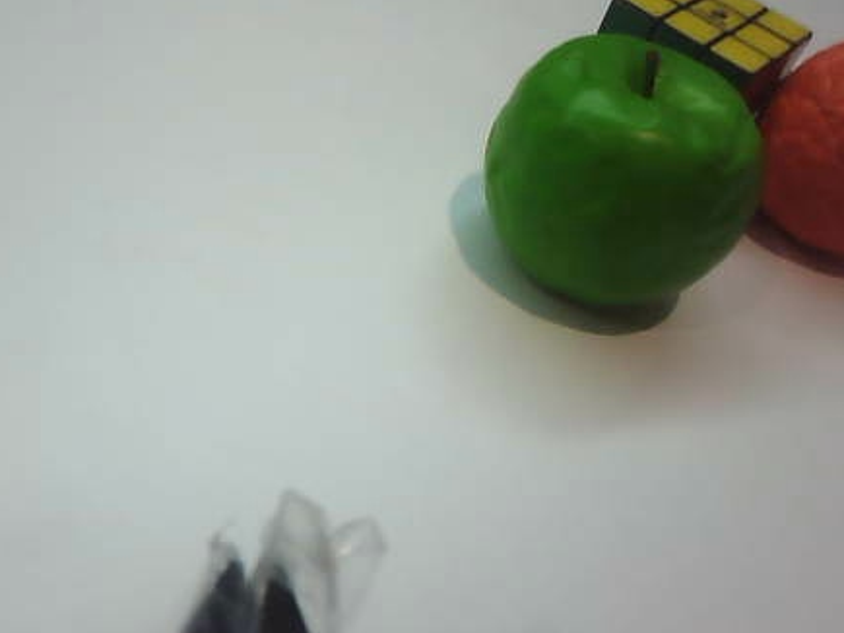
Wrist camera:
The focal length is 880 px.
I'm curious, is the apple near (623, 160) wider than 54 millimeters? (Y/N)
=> Y.
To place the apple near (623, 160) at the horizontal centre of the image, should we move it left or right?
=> left
